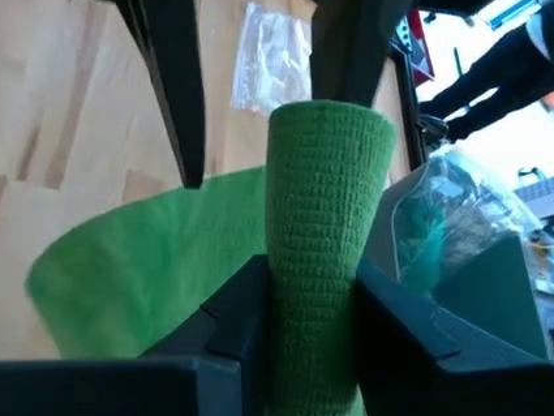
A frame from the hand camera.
Tell me: pixel x=63, y=69 or pixel x=16, y=273, which is nearer the camera?
The nearer one is pixel x=16, y=273.
Tell me: pixel x=288, y=214 or pixel x=452, y=265, which is nearer the camera?
The nearer one is pixel x=288, y=214.
Tell me: pixel x=299, y=118 or pixel x=505, y=134, which is nearer the camera?
The nearer one is pixel x=299, y=118.
How far away does pixel x=467, y=170 sit from the point where this was shot, in metres?
Pixel x=467, y=170 sits about 0.431 metres away.
Can you estimate how far pixel x=299, y=118 is from pixel x=16, y=273, in metres?
Close to 0.245 metres.
What's the spatial distance between pixel x=467, y=170 and pixel x=452, y=265, in metres?
Around 0.125 metres, point to point.
